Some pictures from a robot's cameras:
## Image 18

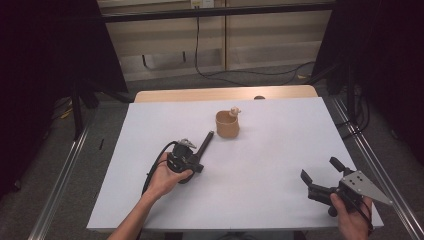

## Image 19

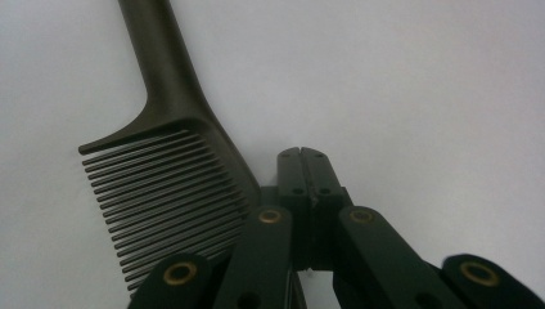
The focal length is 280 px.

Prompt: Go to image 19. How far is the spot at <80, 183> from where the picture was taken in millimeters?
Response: 96

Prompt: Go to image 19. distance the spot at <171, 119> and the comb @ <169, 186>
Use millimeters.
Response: 24

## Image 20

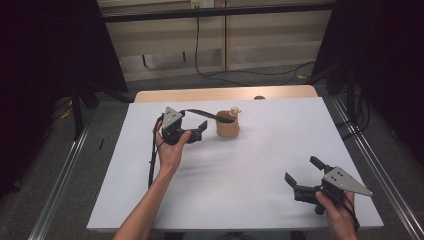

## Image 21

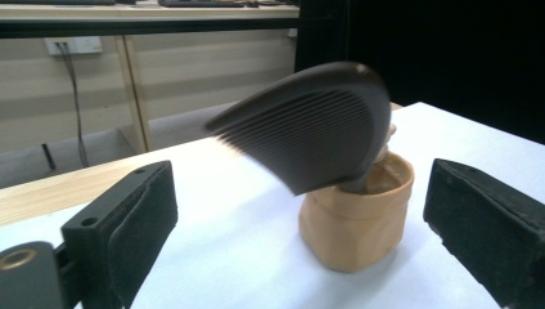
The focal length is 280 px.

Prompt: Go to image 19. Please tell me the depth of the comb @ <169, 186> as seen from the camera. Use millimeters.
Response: 89

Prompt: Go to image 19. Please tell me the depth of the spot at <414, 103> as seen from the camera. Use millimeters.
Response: 141

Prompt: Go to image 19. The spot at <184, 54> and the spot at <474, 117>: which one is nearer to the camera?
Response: spot at <184, 54>

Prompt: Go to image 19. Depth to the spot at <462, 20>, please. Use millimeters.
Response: 169

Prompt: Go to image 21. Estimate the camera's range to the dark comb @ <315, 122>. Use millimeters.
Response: 86

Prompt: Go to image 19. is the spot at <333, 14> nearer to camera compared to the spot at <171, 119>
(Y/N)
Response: N

